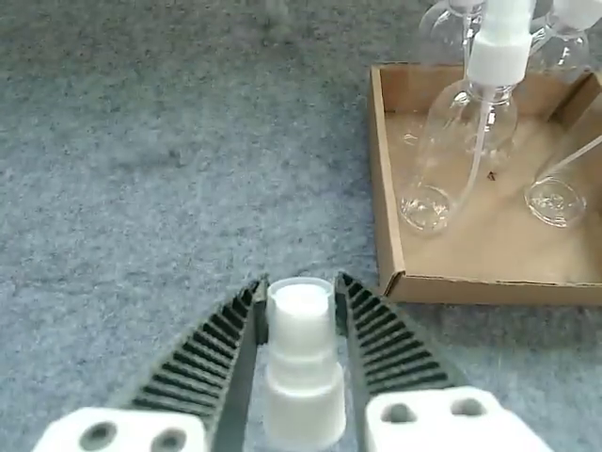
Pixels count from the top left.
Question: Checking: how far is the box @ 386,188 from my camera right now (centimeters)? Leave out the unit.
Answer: 23.2

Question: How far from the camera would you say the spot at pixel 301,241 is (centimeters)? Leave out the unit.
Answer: 26.2

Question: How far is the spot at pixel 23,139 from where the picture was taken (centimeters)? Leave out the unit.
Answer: 29.9

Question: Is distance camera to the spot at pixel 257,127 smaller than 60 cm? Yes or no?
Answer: Yes.

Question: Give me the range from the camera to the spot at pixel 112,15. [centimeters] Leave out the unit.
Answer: 36.8

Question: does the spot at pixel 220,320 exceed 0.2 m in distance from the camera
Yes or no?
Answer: No.

